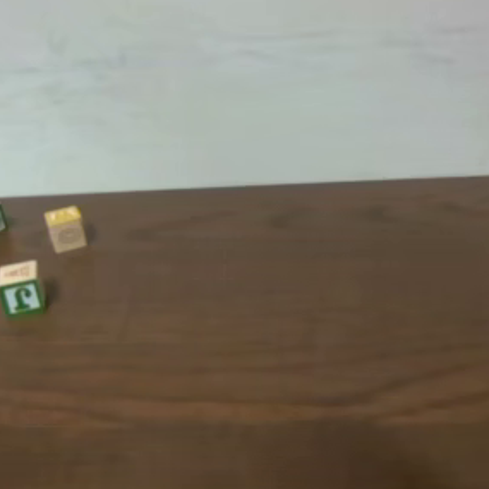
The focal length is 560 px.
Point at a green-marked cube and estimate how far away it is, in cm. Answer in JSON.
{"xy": [18, 275], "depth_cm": 42.3}
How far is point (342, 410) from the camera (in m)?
0.324
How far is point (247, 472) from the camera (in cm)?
29.1
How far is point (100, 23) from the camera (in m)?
0.534
